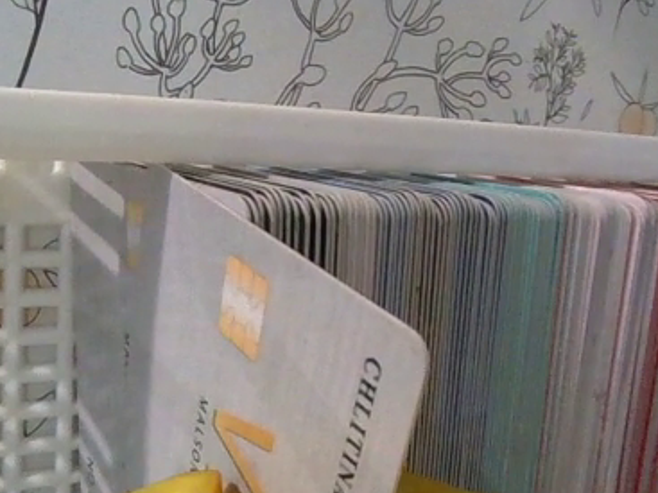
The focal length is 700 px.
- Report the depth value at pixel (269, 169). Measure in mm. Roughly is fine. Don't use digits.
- ninety-eight millimetres
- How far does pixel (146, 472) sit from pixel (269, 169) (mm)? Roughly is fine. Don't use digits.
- forty-nine millimetres
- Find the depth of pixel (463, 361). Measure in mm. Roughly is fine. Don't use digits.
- one hundred three millimetres
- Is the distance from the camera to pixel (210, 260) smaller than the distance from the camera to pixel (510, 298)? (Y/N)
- Y
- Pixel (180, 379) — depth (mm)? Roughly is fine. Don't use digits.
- ninety-two millimetres
